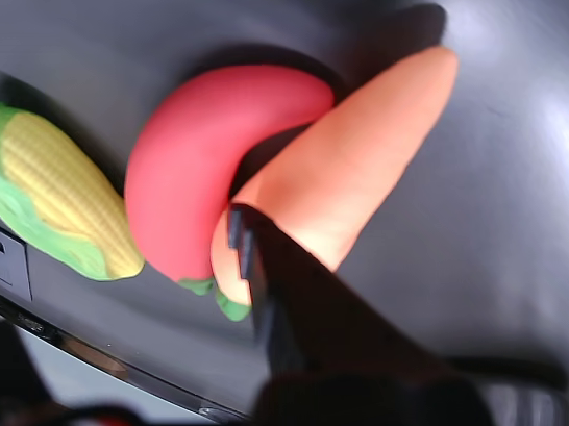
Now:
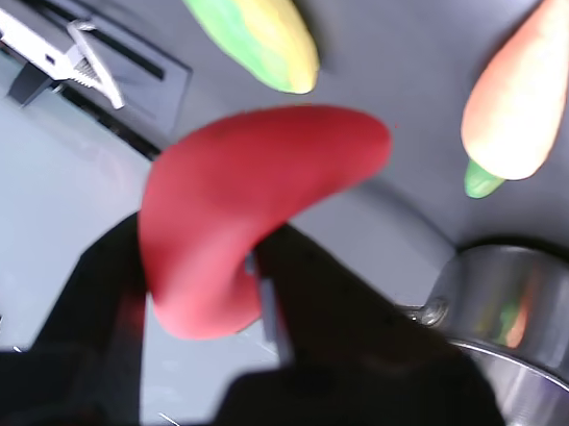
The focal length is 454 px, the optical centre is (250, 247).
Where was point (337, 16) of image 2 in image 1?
hidden
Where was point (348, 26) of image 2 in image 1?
hidden
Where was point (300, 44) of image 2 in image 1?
[112, 224]
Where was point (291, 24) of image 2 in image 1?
[93, 202]
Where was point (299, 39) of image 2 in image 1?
[109, 217]
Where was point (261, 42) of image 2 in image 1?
[63, 234]
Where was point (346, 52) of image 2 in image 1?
hidden
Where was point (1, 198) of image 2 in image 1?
out of view
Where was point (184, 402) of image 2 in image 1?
out of view
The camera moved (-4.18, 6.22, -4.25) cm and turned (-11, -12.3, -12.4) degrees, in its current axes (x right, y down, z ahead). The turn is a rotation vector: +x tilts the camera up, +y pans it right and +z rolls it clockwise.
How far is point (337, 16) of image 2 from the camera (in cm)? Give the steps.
Match in image 1: hidden, so can't triangulate
Estimated depth ≈ 23.5 cm
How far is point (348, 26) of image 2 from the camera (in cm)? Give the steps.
Match in image 1: hidden, so can't triangulate
Estimated depth ≈ 23.9 cm
